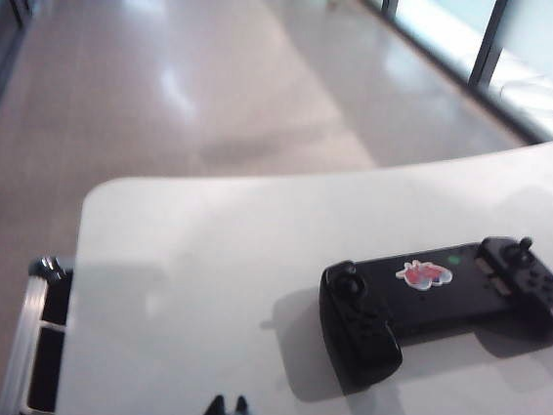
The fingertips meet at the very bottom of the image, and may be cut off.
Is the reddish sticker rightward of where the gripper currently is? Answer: Yes
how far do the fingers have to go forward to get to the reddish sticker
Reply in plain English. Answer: The gripper's remaining advance to be level with the reddish sticker is 11.0 in.
